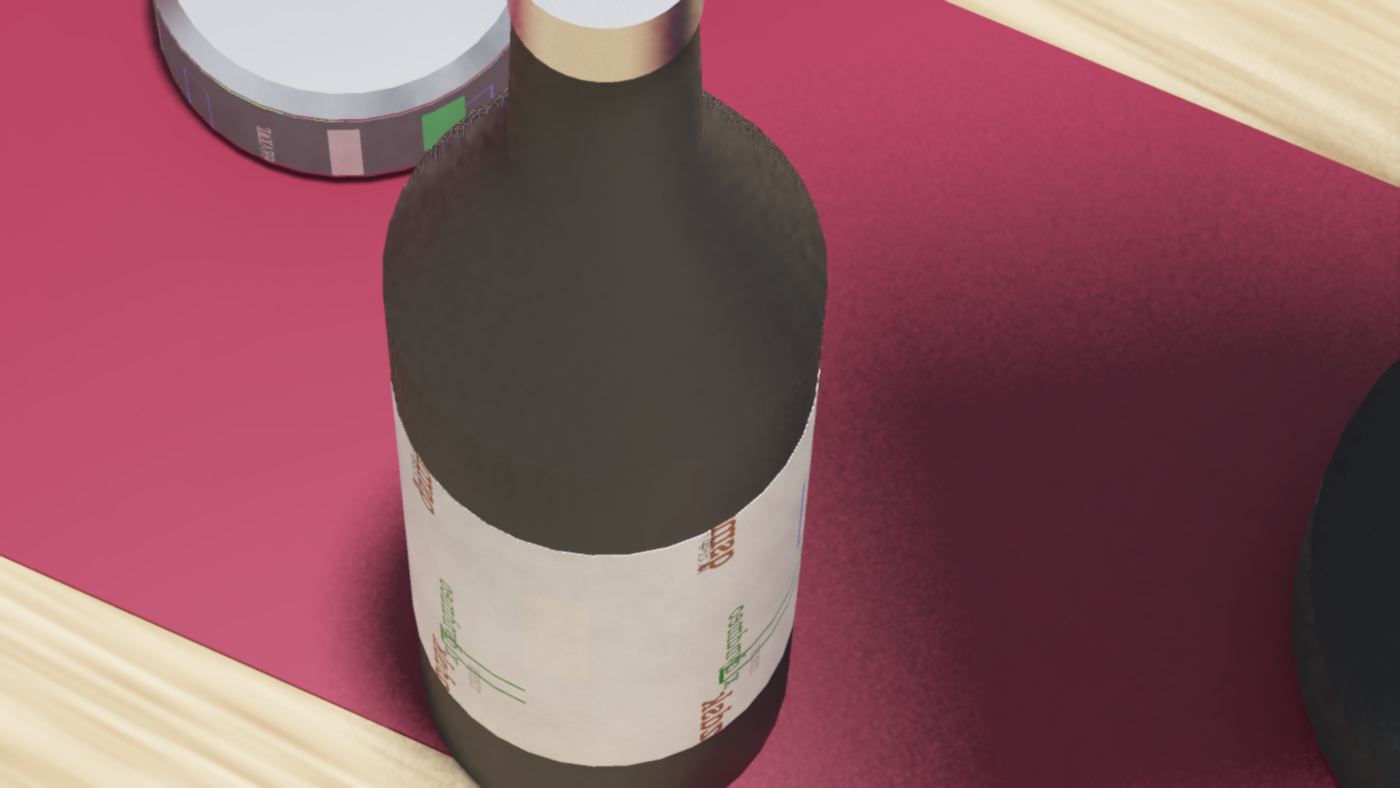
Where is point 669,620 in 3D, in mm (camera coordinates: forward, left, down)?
(868, 6, 41)

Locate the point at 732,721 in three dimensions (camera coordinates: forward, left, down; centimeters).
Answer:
(94.0, -0.6, 6.4)

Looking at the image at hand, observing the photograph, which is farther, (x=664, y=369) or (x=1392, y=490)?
(x=1392, y=490)

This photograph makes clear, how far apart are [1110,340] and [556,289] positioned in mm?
267

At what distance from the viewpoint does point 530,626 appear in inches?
34.33

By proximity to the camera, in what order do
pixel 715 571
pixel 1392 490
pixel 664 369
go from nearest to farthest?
1. pixel 664 369
2. pixel 715 571
3. pixel 1392 490

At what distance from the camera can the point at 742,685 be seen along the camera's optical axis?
925 mm

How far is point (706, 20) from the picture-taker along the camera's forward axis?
1047 mm

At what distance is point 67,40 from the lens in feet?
3.418

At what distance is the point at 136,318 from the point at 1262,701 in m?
0.250

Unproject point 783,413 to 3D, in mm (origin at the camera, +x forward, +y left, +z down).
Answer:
(816, -14, 3)

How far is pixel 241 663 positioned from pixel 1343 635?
0.225 m

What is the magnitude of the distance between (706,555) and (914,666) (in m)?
0.150

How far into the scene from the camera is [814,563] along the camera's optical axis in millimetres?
996

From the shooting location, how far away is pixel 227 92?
1005 millimetres

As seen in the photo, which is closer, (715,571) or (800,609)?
(715,571)

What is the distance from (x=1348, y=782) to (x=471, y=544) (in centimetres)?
21.4

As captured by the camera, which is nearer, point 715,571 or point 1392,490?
point 715,571

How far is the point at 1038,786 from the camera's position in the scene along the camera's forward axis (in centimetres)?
97.7

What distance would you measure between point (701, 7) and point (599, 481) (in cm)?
11.0

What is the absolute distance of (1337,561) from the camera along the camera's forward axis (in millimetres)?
960

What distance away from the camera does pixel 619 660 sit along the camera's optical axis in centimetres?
88.2

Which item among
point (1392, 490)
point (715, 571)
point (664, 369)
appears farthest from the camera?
point (1392, 490)
